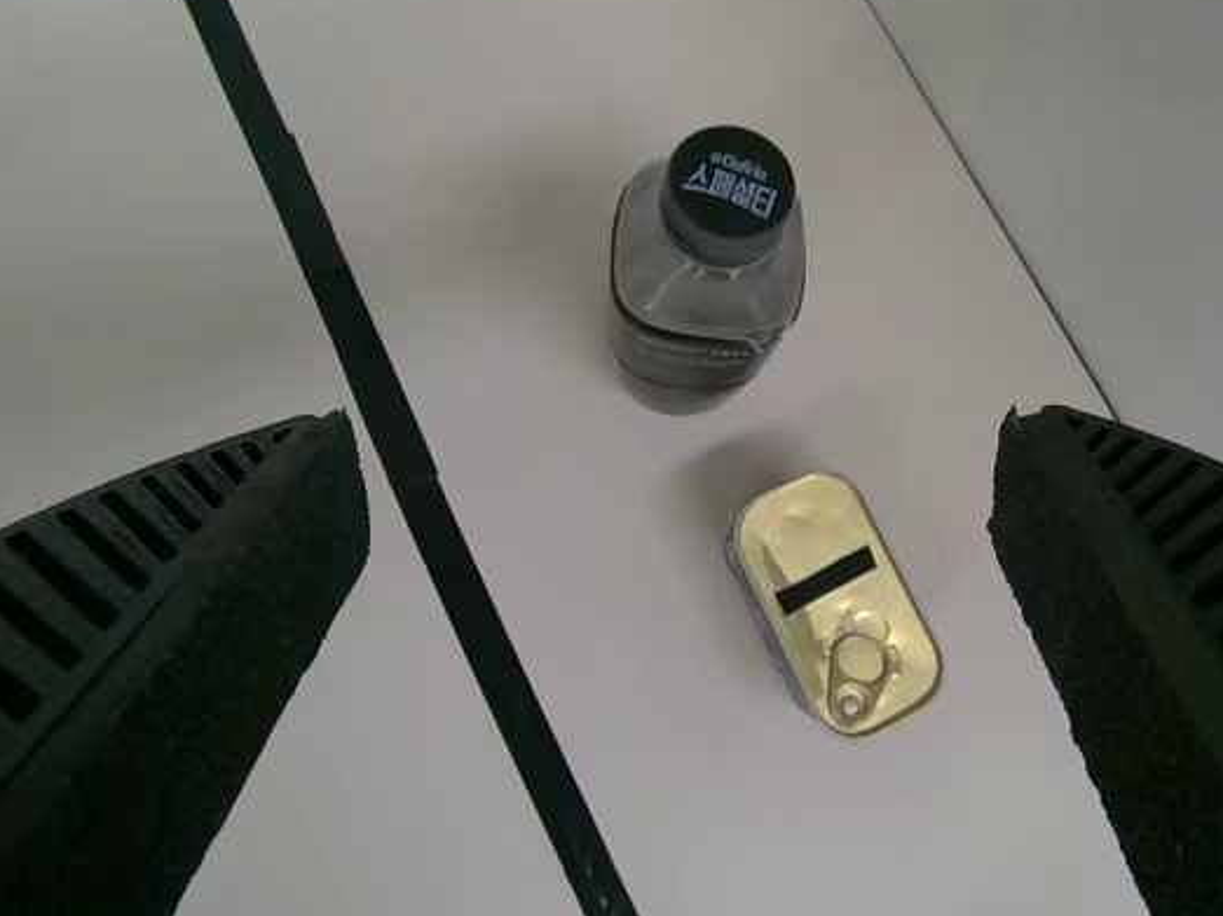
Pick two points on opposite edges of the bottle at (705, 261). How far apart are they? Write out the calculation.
Real span ≈ 6.5 cm
Endpoints: (610, 261), (804, 261)
Apparent span = 804 − 610 = 194 px
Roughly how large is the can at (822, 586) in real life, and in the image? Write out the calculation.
Real span ≈ 9.9 cm
Endpoints: (773, 489), (890, 722)
Apparent span = √((890 − 773)² + (722 − 489)²) = 261 px
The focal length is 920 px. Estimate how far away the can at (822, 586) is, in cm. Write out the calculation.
Distance from the camera = focal length × real span ÷ apparent span = 920 × 9.9 ÷ 261 = 34.9 cm
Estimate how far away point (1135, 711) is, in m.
0.08
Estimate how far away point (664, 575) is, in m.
0.40
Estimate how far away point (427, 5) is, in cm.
45.8
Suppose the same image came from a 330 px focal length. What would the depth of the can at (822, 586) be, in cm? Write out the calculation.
Distance from the camera = focal length × real span ÷ apparent span = 330 × 9.9 ÷ 261 = 12.5 cm
